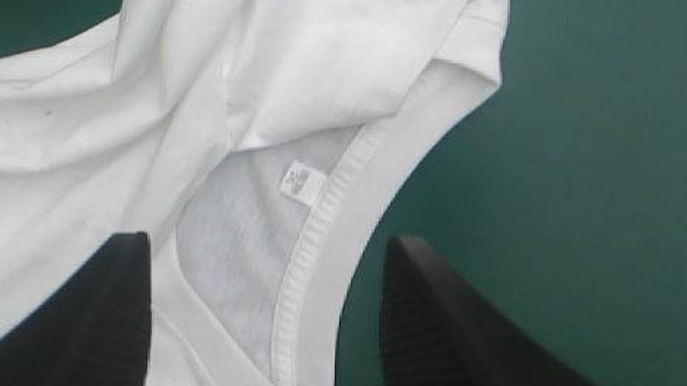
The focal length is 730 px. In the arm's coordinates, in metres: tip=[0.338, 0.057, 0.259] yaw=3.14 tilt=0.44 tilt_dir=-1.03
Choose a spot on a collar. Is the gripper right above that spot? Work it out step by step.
Collar: pixel (333, 218)
Where the gripper would land: (360, 181)
Gap right in the image: about -0.011 m
Gap up in the image: about -0.016 m
Image right, in the arm's axes = (cos(yaw), sin(yaw)) = (cos(3.14), sin(3.14)) = (-1.000, 0.002)
Image up, in the arm's axes = (-sin(yaw), cos(yaw)) = (-0.002, -1.000)
Move = gap right * image right + gap up * image up = -0.011 * (-1.000, 0.002) + (-0.016) * (-0.002, -1.000) = (0.011, 0.016) m
Goal = tip + move = (0.338, 0.057) + (0.011, 0.016) = (0.349, 0.073) m
Length of the move = sqrt(0.011^2 + 0.016^2) = 0.019 m
Lined up (within 0.02 m)? 0.019 < 0.02, so yes
